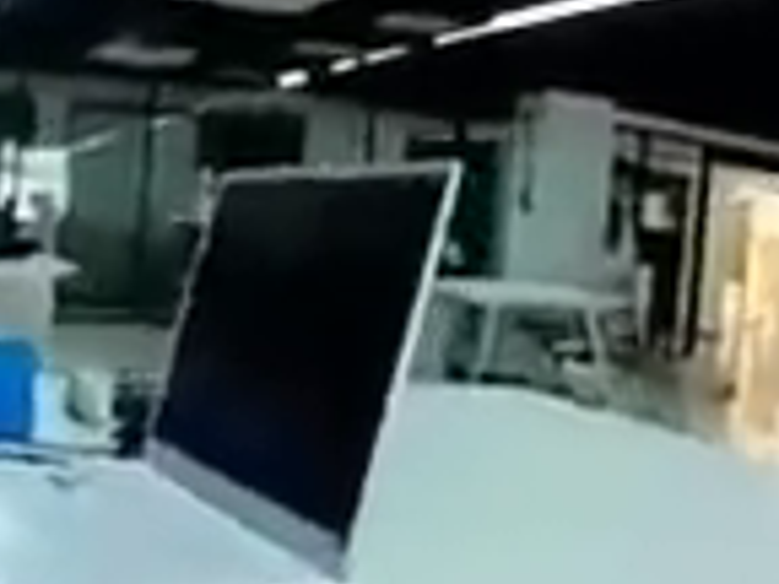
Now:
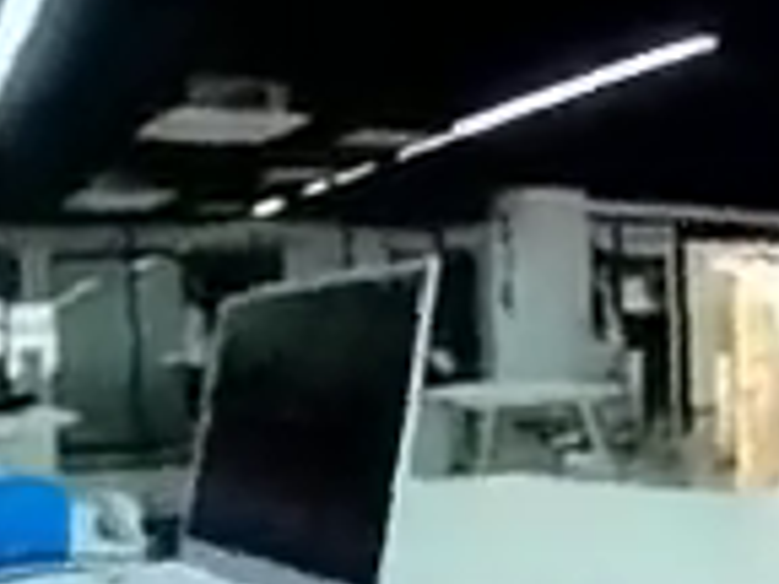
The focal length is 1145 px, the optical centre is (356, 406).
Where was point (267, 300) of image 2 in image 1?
[273, 185]
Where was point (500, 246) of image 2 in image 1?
[523, 146]
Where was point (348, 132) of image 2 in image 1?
[384, 13]
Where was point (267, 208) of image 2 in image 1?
[292, 80]
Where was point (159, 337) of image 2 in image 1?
[169, 196]
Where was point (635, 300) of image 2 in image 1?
[653, 216]
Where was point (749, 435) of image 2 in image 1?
[750, 367]
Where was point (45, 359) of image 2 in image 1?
[54, 205]
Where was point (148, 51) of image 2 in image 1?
out of view
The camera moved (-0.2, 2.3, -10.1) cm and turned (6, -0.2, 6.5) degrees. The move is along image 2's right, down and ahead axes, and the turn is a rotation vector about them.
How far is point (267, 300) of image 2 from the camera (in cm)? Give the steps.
Same point in image 1: (273, 185)
Lens distortion: small
With the camera's turn undone = (273, 185) rotated by (-6, 0.2, -6.5) degrees = (261, 318)
Parallax in y = 318 - 300 = 18 px
Pixels from centre = 318 - 406 = -88 px
Depth = (focal length * move down - pixels from centre * move ahead) / parallax = (1145 * 2.3 - (-88) * (-10.1)) / 18 = (2633.5 - 888.8) / 18 = 1744.7 / 18 = 96.9 cm
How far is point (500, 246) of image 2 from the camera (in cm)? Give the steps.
Same point in image 1: (523, 146)
Lens distortion: small
With the camera's turn undone = (523, 146) rotated by (-6, 0.2, -6.5) degrees = (501, 252)
Parallax in y = 252 - 246 = 6 px, too small to triangulate
Depth ~ 562.8 cm
